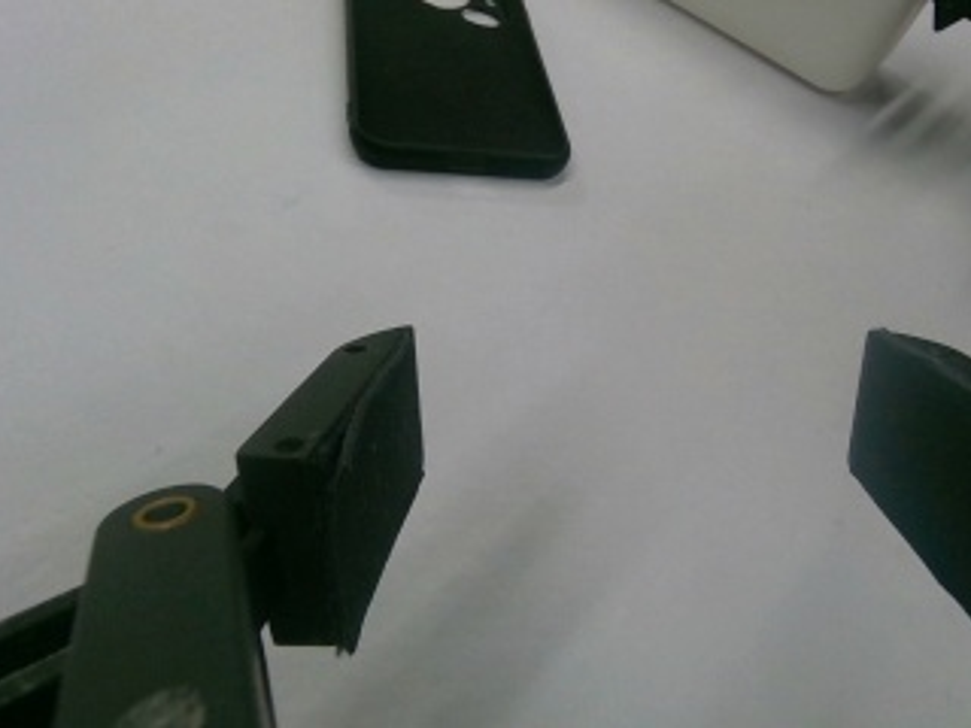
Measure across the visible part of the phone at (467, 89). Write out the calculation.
Actual size ~ 8.0 cm
Endpoints: (350, 89), (550, 89)
Size in the image = 550 - 350 = 200 px
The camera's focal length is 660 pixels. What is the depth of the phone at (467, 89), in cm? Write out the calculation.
Depth = focal length * actual size / size in the image = 660 * 8.0 / 200 = 26.4 cm
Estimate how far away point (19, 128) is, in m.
0.196
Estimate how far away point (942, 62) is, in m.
0.418
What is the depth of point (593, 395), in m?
0.192
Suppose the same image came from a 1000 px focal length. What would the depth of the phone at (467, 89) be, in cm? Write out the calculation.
Depth = focal length * actual size / size in the image = 1000 * 8.0 / 200 = 40.0 cm
